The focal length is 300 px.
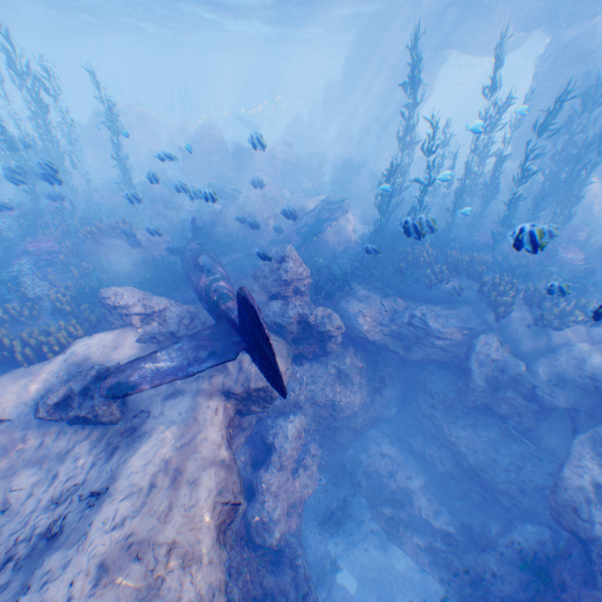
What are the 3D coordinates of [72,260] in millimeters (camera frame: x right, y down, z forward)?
(-9360, -1679, 12352)

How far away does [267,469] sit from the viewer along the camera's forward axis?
7.96 m

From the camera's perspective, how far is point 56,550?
4.15 meters

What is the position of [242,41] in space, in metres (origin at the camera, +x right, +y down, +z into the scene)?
(-7.96, -35.08, 40.75)

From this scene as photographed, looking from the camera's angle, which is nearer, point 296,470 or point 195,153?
point 296,470

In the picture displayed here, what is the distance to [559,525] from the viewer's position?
7000 mm

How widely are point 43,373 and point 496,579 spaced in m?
12.7

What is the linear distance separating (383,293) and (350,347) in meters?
2.38

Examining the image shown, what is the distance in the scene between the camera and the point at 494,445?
31.1ft

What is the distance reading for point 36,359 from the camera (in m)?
7.96

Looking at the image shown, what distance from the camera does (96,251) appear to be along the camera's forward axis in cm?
1230

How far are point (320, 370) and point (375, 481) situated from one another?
17.9 ft

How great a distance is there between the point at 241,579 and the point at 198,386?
14.0 ft

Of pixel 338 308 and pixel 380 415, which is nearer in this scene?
pixel 338 308

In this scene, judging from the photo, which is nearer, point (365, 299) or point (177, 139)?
point (365, 299)

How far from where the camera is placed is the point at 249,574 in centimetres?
693

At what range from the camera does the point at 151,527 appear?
4.42 m

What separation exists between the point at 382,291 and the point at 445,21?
23.7m

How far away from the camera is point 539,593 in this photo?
7.06 metres

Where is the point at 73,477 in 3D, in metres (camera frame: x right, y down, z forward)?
(-3.99, 3.09, 5.28)

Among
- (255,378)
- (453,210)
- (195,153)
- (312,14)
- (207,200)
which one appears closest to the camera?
(255,378)

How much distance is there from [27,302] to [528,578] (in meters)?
17.2

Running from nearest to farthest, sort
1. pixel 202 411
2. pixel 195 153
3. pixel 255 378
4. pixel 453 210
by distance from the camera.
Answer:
pixel 202 411, pixel 255 378, pixel 453 210, pixel 195 153
